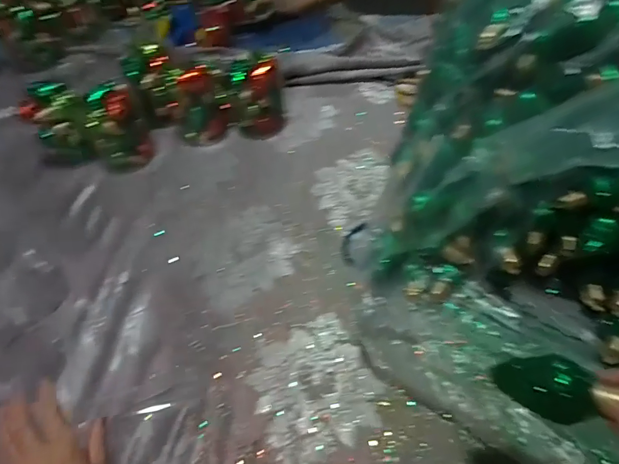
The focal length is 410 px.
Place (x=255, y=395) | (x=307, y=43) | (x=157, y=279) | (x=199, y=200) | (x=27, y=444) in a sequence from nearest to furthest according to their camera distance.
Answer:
1. (x=27, y=444)
2. (x=255, y=395)
3. (x=157, y=279)
4. (x=199, y=200)
5. (x=307, y=43)

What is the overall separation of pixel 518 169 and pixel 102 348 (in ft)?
2.12

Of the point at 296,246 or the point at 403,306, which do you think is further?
the point at 296,246

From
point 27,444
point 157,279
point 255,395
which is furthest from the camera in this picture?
point 157,279

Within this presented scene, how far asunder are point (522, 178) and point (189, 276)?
0.54 metres

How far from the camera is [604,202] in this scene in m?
0.58

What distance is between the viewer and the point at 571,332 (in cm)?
61.6

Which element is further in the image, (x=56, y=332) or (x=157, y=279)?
(x=157, y=279)

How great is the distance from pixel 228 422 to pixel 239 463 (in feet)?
0.17

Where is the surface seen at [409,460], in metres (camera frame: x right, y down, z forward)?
(0.124, 0.290, 0.528)

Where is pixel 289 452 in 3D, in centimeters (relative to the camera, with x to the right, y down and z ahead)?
(-2.8, 28.8, 53.1)

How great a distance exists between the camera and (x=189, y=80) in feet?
2.57

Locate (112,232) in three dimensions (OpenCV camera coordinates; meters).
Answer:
(-0.372, 0.001, 0.733)

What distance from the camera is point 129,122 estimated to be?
77.7cm

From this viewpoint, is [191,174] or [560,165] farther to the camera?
[191,174]

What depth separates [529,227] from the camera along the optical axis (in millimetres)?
596

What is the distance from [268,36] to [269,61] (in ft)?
1.63

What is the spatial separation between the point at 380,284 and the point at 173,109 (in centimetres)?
54.3

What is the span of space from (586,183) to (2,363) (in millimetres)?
913

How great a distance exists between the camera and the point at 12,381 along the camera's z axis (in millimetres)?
584

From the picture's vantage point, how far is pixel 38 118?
2.423 feet

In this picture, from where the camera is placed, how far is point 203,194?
800 mm

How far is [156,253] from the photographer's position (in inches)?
28.56
